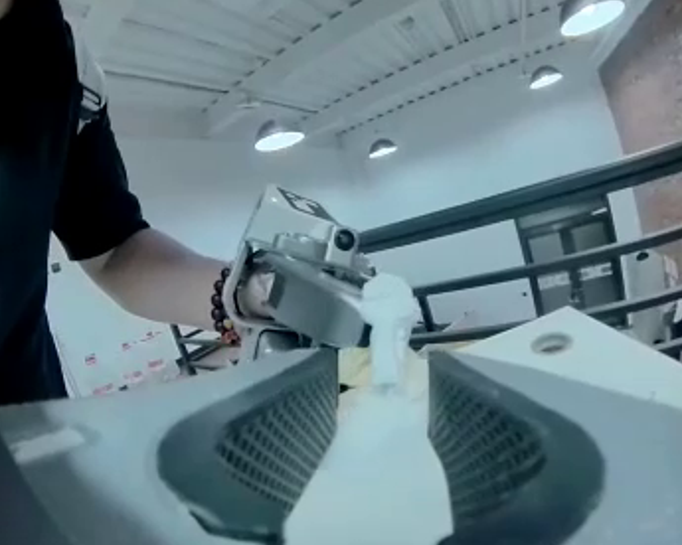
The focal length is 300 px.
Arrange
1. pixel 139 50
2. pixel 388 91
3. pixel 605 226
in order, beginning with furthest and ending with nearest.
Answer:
pixel 605 226
pixel 388 91
pixel 139 50

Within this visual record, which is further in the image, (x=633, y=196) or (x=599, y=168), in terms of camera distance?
(x=633, y=196)

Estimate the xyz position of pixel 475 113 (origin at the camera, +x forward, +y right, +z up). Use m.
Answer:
(4.671, 2.499, 2.916)

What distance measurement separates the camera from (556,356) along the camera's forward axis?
38.0 centimetres

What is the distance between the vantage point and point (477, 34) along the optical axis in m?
2.937

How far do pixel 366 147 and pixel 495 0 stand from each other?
383.1 centimetres

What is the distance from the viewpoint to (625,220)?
4.154 meters

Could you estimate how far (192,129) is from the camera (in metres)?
3.677

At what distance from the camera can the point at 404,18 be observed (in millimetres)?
2409

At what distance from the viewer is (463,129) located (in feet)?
15.958

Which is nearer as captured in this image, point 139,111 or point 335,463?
point 335,463

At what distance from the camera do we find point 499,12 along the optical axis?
95.81 inches

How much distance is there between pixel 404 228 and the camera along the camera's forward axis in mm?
878

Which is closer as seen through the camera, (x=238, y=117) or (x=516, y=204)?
(x=516, y=204)

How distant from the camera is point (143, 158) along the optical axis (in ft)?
10.593

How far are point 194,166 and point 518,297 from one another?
612.5 centimetres

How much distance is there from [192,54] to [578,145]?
20.129 feet

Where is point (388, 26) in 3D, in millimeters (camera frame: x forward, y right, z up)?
(2523, 458, 2657)

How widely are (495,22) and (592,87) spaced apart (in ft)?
8.871

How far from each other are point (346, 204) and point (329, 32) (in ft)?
12.128

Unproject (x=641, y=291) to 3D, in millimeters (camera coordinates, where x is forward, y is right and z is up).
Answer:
(4056, 5509, -676)

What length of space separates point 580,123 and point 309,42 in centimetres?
491.4

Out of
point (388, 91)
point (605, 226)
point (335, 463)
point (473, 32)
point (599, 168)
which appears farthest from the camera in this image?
point (605, 226)
